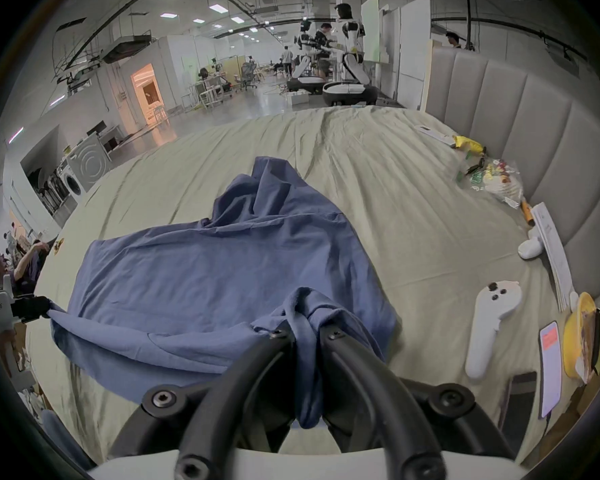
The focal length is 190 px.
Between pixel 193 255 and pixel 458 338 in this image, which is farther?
pixel 193 255

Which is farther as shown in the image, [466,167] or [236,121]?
[236,121]

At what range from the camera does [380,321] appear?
0.171 meters

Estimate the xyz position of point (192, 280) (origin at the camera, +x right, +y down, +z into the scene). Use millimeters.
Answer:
(-151, 57, 240)

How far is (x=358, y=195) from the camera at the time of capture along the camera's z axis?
1.008ft

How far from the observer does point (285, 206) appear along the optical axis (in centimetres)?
29.4

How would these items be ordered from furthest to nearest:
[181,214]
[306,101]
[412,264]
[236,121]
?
1. [306,101]
2. [236,121]
3. [181,214]
4. [412,264]

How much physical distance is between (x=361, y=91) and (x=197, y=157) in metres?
2.334

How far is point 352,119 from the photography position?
0.561m

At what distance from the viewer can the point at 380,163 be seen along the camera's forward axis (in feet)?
1.195

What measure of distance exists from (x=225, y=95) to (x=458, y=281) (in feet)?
19.663

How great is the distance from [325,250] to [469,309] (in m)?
0.206

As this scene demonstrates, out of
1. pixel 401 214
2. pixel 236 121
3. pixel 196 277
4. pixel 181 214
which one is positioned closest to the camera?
pixel 196 277

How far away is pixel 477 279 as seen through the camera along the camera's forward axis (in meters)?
0.188

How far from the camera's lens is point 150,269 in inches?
10.13

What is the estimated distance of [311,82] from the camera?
8.738 ft

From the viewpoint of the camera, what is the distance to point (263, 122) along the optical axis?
615 mm

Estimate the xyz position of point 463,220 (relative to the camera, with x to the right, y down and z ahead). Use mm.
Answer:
(281, -35, 250)

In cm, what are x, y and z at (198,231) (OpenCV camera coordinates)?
(-16.3, -1.4, 28.0)

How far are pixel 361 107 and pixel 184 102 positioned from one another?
261.78 inches

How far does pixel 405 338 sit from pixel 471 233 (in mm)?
216

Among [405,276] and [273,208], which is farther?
[273,208]

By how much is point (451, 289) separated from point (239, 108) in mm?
4230
